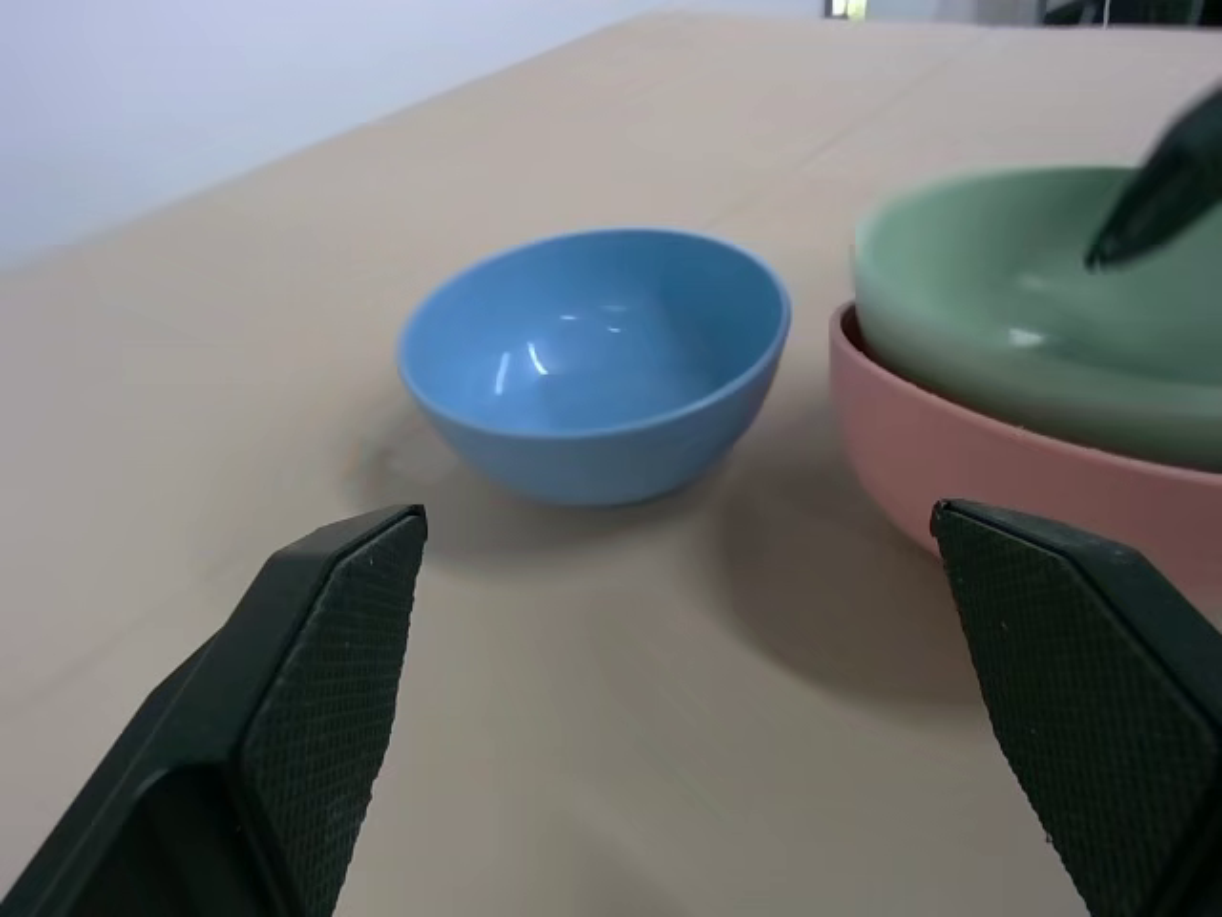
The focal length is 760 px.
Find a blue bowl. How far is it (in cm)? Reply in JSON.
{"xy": [594, 365], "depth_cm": 29.4}
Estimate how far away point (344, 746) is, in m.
0.072
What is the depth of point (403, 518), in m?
0.096
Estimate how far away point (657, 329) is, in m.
0.296
